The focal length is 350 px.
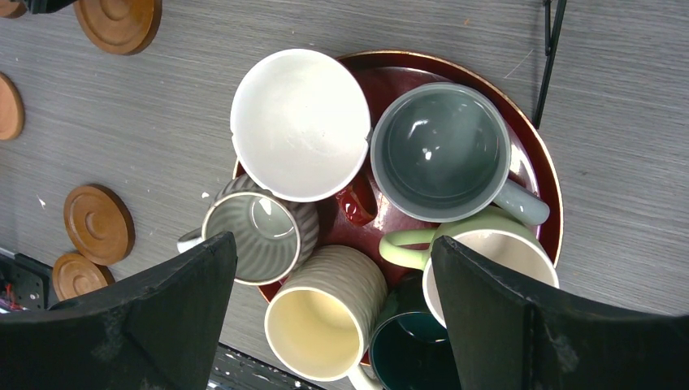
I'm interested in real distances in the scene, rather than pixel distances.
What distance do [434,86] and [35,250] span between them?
61.5cm

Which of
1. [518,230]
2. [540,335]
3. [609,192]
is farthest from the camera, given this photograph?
[609,192]

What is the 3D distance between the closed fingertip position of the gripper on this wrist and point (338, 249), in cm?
20.0

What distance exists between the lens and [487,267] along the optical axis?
0.10m

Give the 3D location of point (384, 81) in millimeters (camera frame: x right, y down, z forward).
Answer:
(39, -103, 307)

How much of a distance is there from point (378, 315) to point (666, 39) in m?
0.30

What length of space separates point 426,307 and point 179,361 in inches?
7.71

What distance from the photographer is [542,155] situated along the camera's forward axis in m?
0.27

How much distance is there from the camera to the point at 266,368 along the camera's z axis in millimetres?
438

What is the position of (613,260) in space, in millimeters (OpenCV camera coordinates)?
(230, 51, 293)

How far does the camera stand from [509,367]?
0.275ft

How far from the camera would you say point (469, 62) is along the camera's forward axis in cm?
29.0

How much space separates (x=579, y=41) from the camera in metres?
0.26

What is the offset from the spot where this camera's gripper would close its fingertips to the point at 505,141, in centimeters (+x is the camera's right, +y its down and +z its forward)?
(10.5, -5.4, 6.6)

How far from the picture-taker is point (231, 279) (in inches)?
5.66

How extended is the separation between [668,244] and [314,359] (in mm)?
309

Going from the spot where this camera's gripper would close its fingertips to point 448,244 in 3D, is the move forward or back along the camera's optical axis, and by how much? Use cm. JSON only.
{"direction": "back", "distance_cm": 1.8}

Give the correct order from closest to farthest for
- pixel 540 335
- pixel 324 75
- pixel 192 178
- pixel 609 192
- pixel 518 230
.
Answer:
pixel 540 335 < pixel 518 230 < pixel 324 75 < pixel 609 192 < pixel 192 178

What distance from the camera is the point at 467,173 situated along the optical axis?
0.27 metres

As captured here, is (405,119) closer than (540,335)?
No

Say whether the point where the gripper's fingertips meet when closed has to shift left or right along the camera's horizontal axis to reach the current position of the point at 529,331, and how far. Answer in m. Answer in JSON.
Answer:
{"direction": "right", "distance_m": 0.044}

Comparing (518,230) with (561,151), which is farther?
(561,151)

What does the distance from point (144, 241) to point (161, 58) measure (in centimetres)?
22.7

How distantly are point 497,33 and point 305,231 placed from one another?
0.735ft

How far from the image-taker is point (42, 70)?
431 millimetres

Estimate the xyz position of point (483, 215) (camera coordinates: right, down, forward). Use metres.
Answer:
(0.097, 0.011, 0.238)

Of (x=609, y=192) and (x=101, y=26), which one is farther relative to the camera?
(x=101, y=26)
